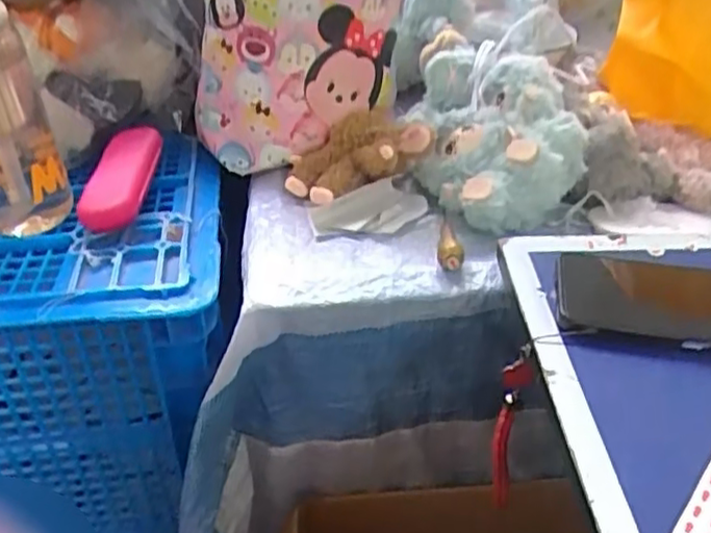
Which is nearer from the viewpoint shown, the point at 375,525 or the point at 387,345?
the point at 387,345

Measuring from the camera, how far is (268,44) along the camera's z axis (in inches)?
23.49

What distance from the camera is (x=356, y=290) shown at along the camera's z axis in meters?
0.546

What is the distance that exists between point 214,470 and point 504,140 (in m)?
0.377

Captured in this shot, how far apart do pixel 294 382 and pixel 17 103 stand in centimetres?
31.7

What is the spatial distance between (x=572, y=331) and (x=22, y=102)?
45.8 centimetres

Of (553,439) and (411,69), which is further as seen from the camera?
(411,69)

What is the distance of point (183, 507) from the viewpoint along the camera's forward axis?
0.572 meters

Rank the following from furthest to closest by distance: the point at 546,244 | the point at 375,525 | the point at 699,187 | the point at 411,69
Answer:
the point at 411,69 > the point at 375,525 > the point at 699,187 > the point at 546,244

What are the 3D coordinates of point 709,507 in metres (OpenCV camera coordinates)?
(0.184, 0.125, 0.365)

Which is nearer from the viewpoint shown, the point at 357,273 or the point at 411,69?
the point at 357,273

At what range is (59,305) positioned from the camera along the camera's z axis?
20.46 inches

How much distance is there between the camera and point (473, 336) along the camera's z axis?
0.566 metres

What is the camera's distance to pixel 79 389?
0.578 m

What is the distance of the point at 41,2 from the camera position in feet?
2.335

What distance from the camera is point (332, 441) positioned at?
62.0 cm

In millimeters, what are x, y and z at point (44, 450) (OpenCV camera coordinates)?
(-271, 160, 614)

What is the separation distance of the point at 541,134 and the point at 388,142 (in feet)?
0.440

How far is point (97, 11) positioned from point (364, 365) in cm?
43.9

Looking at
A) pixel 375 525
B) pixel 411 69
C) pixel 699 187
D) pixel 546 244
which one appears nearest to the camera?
pixel 546 244

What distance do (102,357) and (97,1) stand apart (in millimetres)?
365

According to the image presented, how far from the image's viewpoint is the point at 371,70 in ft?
2.080

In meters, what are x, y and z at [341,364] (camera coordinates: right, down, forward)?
(-0.011, 0.080, 0.573)
